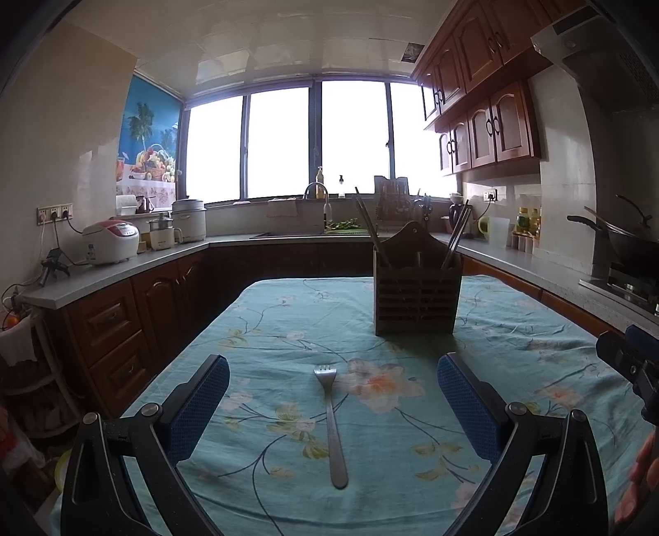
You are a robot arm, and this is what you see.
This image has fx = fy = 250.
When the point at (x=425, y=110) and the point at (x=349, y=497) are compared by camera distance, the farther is the point at (x=425, y=110).
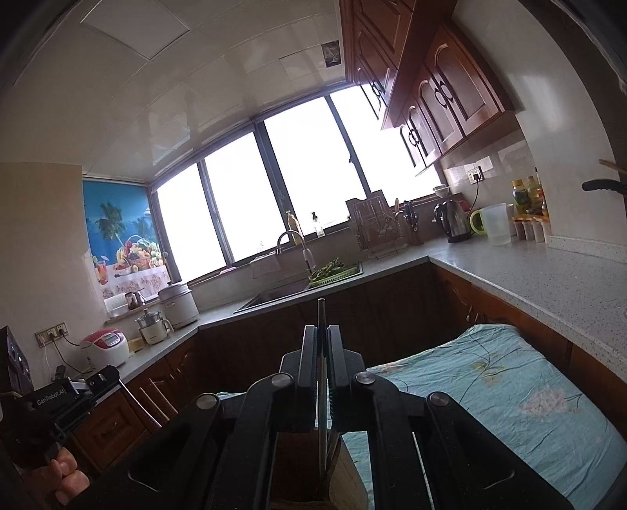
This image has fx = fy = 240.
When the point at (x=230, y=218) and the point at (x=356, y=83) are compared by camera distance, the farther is the point at (x=230, y=218).
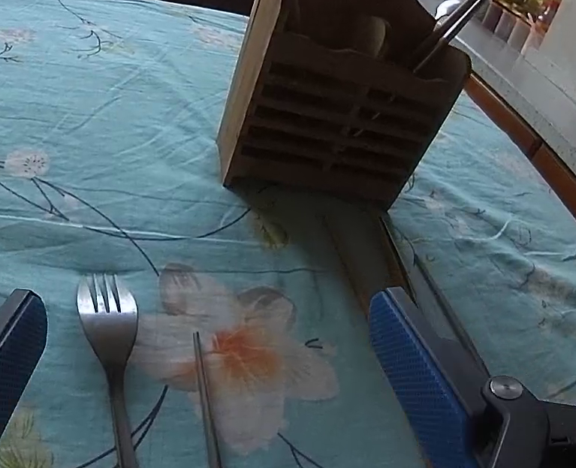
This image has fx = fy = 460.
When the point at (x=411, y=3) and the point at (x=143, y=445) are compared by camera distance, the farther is the point at (x=411, y=3).
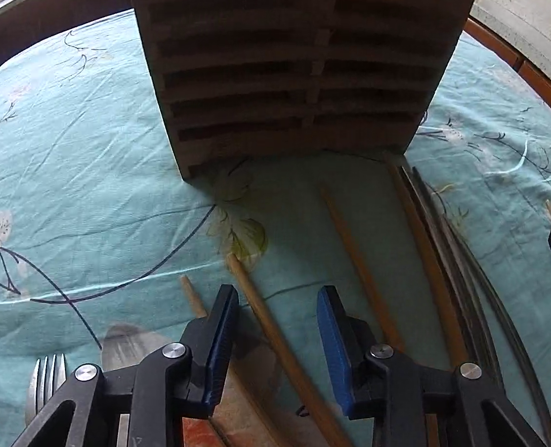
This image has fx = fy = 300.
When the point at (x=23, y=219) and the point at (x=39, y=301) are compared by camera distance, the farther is the point at (x=23, y=219).
